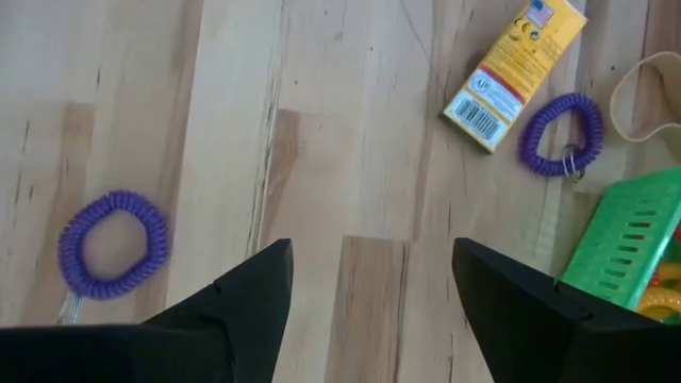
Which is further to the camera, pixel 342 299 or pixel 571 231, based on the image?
pixel 571 231

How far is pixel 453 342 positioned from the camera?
0.664 ft

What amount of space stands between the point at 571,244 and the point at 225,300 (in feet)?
0.724

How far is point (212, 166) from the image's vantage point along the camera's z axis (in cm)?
17.9

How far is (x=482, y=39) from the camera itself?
20.1 centimetres

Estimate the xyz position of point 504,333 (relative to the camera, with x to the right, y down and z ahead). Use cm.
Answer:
(3.6, 3.2, 7.8)

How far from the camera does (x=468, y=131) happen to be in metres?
0.189

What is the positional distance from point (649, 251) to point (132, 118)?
259 millimetres

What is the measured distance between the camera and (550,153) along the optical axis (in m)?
0.209

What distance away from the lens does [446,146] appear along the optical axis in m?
0.199

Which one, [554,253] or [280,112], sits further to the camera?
[554,253]

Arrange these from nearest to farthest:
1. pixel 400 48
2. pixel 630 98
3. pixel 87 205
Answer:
pixel 87 205
pixel 400 48
pixel 630 98

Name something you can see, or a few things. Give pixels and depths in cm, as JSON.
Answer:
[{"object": "small yellow block", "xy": [514, 64], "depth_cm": 18.9}, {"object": "green basket", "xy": [634, 239], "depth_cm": 17.3}]

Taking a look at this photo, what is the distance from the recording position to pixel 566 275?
207 mm

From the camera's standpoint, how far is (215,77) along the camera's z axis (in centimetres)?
17.8

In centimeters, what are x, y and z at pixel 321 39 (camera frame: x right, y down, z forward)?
(-1.4, -8.2, 18.6)

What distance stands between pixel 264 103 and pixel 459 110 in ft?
0.344

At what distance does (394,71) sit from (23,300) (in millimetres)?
221
